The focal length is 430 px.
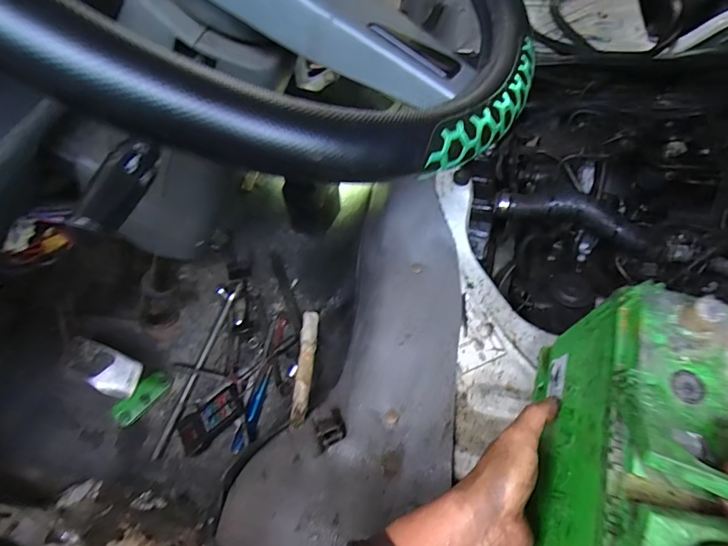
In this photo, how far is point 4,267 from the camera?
1.466 ft

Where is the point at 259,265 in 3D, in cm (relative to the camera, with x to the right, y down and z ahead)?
(-22.5, -1.6, 91.9)

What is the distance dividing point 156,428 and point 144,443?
2.8 centimetres

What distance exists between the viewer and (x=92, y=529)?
704mm

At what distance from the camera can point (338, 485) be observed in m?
0.498

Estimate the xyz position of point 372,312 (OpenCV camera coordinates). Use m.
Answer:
(0.013, 0.061, 0.654)

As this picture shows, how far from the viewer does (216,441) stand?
73.2 cm

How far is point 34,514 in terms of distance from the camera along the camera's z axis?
2.111 feet

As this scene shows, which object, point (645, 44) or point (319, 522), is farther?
point (645, 44)

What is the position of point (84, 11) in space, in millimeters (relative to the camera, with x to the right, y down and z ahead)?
(-100, -93, 153)

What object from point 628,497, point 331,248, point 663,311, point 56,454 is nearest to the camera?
point 628,497

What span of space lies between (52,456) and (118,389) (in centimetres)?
16.4

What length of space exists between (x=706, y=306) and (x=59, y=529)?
88.7cm

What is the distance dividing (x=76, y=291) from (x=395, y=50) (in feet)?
2.338

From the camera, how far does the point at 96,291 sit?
76.4cm

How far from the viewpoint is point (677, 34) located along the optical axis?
33.82 inches

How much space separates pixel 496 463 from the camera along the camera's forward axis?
1.169ft

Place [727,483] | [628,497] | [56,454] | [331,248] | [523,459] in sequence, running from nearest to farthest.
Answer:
[727,483], [628,497], [523,459], [56,454], [331,248]

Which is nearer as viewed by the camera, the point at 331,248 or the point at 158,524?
the point at 158,524

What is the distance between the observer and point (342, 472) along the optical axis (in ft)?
1.675

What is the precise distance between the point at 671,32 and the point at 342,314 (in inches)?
35.12

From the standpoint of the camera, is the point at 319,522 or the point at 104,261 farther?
the point at 104,261

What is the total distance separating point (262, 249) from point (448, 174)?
0.448 m
